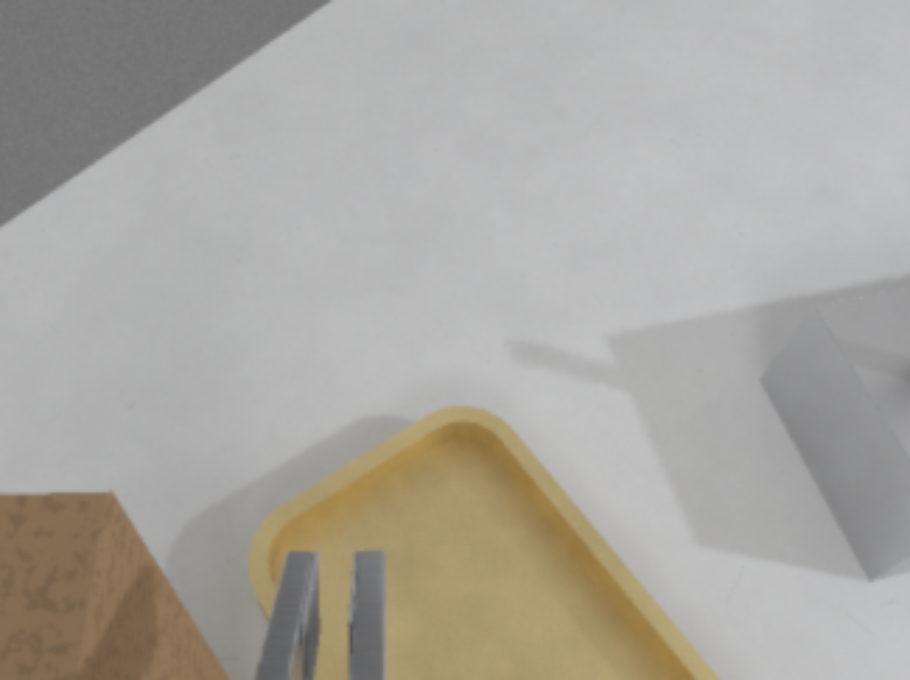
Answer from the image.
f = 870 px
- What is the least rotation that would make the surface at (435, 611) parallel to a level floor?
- About 0 degrees.
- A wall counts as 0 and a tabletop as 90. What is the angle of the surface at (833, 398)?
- About 0 degrees.
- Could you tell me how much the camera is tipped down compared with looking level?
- About 58 degrees.
